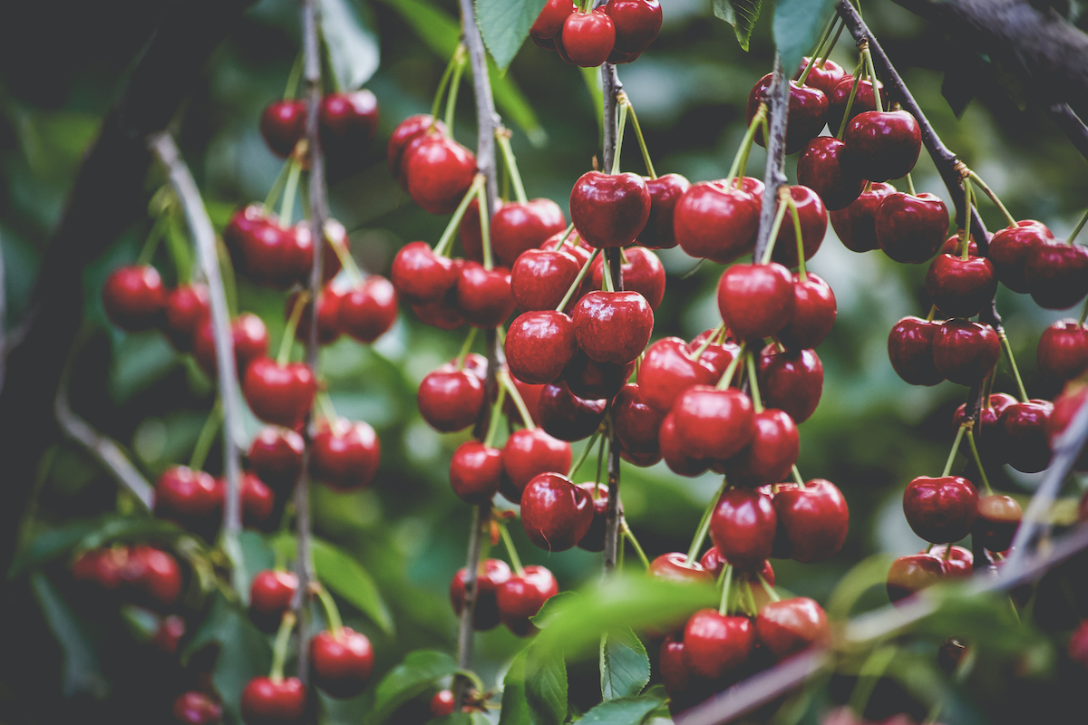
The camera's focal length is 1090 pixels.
The direct distance between the dark red cherry at (940, 507) and the cherry stem at (637, 132) works out to 0.136 meters.
From where the picture was taken, the dark red cherry at (940, 507) is about 0.309 meters away.
distance from the cherry at (718, 219) to the spot at (781, 391) is roughly 0.047 meters
The cherry at (718, 219) appears at a camera distance of 0.275 meters.
